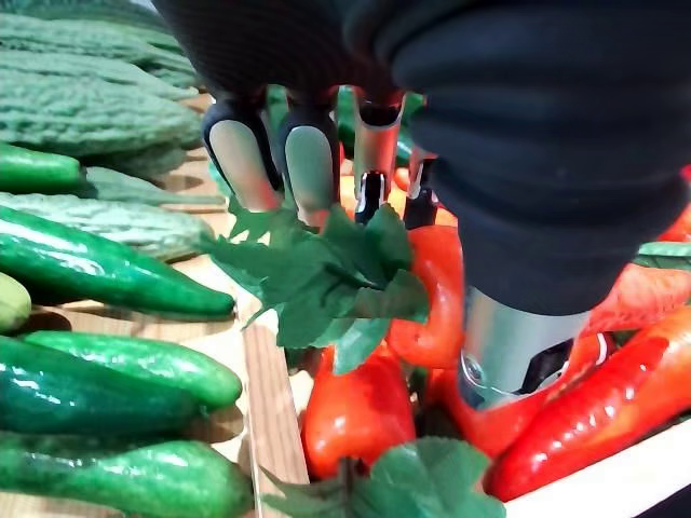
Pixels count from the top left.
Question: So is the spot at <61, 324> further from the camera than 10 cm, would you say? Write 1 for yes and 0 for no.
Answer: 1

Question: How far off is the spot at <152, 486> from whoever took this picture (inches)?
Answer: The camera is 5.1 in from the spot at <152, 486>.

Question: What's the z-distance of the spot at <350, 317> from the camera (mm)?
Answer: 99 mm from the camera.

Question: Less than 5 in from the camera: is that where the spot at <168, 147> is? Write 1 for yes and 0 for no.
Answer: 0

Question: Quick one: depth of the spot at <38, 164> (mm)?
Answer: The spot at <38, 164> sits about 206 mm away.

